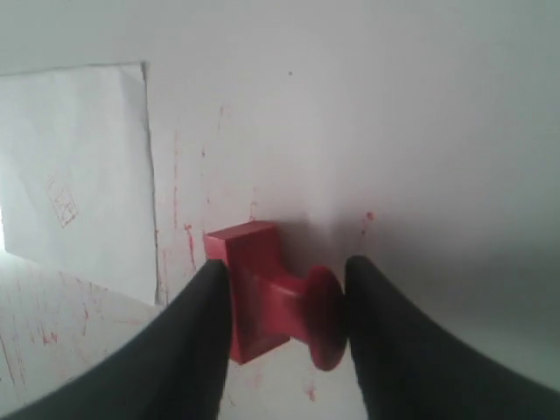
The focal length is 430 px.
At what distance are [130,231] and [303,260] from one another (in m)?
0.090

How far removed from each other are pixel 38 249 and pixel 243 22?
178mm

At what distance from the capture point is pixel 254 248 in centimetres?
13.4

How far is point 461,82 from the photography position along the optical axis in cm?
11.5

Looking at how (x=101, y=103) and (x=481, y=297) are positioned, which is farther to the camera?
(x=101, y=103)

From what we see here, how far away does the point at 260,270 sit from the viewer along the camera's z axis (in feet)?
0.427

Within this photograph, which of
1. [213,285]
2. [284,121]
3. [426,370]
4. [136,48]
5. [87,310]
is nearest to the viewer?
[426,370]

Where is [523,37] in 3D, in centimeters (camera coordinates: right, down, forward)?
(6.0, -3.8, 10.6)

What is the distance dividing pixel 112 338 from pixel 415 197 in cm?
16.7

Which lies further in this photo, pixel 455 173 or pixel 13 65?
pixel 13 65

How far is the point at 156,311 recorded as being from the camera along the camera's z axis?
0.195 metres

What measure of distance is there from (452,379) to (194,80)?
13.5 centimetres

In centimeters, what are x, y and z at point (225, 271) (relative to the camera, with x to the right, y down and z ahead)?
(-1.4, 2.1, 11.8)

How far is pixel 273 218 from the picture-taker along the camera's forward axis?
150mm

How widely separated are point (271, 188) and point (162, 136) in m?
0.056

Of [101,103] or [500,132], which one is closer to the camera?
[500,132]

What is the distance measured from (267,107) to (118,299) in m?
0.125

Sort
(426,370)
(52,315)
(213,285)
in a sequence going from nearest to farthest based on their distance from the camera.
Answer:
(426,370)
(213,285)
(52,315)

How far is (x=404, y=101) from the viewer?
0.123 meters

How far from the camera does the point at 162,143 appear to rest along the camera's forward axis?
17.6cm

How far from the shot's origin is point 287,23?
0.140 m

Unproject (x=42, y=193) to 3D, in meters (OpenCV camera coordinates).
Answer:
(-0.126, 0.000, 0.233)

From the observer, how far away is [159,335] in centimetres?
8.4
